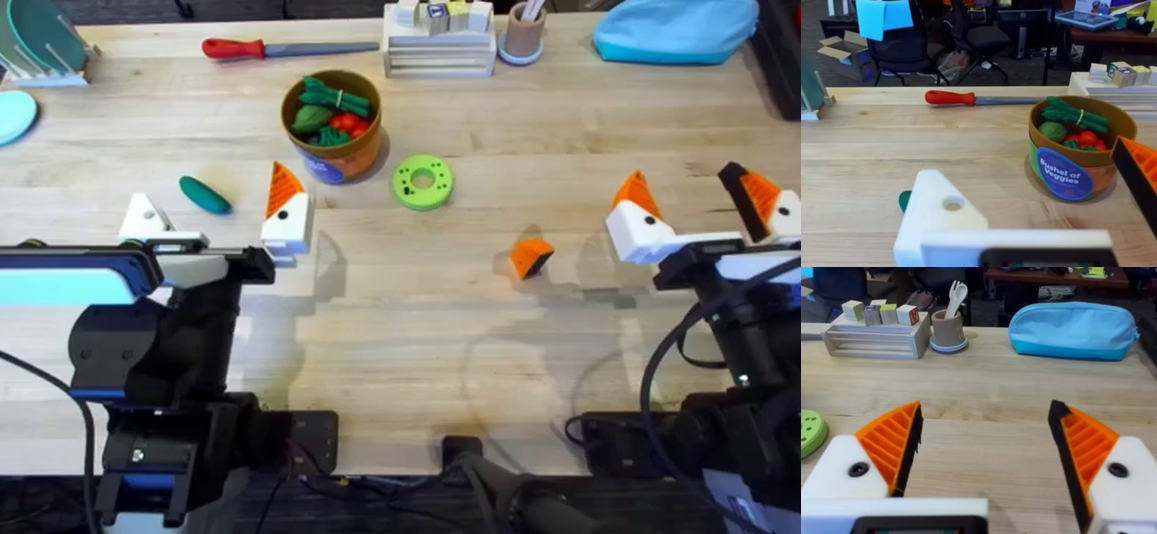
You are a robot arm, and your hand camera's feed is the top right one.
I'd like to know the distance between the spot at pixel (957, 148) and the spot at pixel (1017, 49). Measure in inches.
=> Close to 116.6 in.
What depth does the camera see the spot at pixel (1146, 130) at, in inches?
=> Roughly 19.8 in from the viewpoint.
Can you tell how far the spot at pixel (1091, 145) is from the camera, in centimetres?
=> The spot at pixel (1091, 145) sits about 37.3 cm away.
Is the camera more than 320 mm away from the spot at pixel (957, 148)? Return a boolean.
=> True
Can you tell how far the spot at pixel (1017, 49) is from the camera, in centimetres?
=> 320.3 cm, roughly.
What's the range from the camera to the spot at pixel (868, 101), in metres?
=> It's 0.613 m away.
